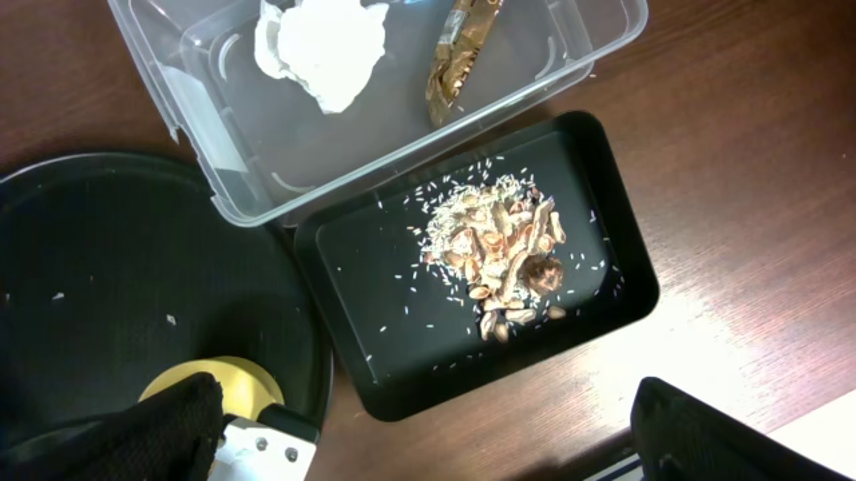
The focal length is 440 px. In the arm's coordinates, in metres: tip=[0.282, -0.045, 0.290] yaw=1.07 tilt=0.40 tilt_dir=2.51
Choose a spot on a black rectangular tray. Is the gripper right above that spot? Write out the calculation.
Black rectangular tray: at (417, 356)
Spot straight below the gripper: (407, 266)
Gap right in the picture ≈ 0.009 m
Gap up in the picture ≈ -0.083 m
Picture right, in the arm's axes = (cos(yaw), sin(yaw)) = (cos(1.07), sin(1.07)) = (0.480, 0.877)
Picture up, in the arm's axes = (-sin(yaw), cos(yaw)) = (-0.877, 0.480)
Move = gap right × picture right + gap up × picture up = 0.009 × (0.480, 0.877) + (-0.083) × (-0.877, 0.480) = (0.077, -0.032) m
Goal = tip + move = (0.282, -0.045) + (0.077, -0.032) = (0.359, -0.077) m
Length of the move = √(0.077² + (-0.032)²) = 0.083 m
Lined up (within 0.02 m)? 0.083 ≥ 0.02, so no
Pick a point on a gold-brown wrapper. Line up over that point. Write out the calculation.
Gold-brown wrapper: at (471, 19)
Spot straight below the gripper: (407, 266)
Gap right in the picture ≈ 0.050 m
Gap up in the picture ≈ 0.206 m
Picture right, in the arm's axes = (cos(yaw), sin(yaw)) = (cos(1.07), sin(1.07)) = (0.480, 0.877)
Picture up, in the arm's axes = (-sin(yaw), cos(yaw)) = (-0.877, 0.480)
Move = gap right × picture right + gap up × picture up = 0.050 × (0.480, 0.877) + 0.206 × (-0.877, 0.480) = (-0.157, 0.143) m
Goal = tip + move = (0.282, -0.045) + (-0.157, 0.143) = (0.125, 0.098) m
Length of the move = √((-0.157)² + 0.143²) = 0.212 m
Lined up already (within 0.02 m)? 0.212 ≥ 0.02, so no
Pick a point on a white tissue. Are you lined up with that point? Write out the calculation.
White tissue: at (318, 39)
Spot straight below the gripper: (407, 266)
Gap right in the picture ≈ -0.067 m
Gap up in the picture ≈ 0.172 m
Picture right, in the arm's axes = (cos(yaw), sin(yaw)) = (cos(1.07), sin(1.07)) = (0.480, 0.877)
Picture up, in the arm's axes = (-sin(yaw), cos(yaw)) = (-0.877, 0.480)
Move = gap right × picture right + gap up × picture up = -0.067 × (0.480, 0.877) + 0.172 × (-0.877, 0.480) = (-0.183, 0.024) m
Goal = tip + move = (0.282, -0.045) + (-0.183, 0.024) = (0.099, -0.021) m
Length of the move = √((-0.183)² + 0.024²) = 0.185 m
Lined up (within 0.02 m)? 0.185 ≥ 0.02, so no
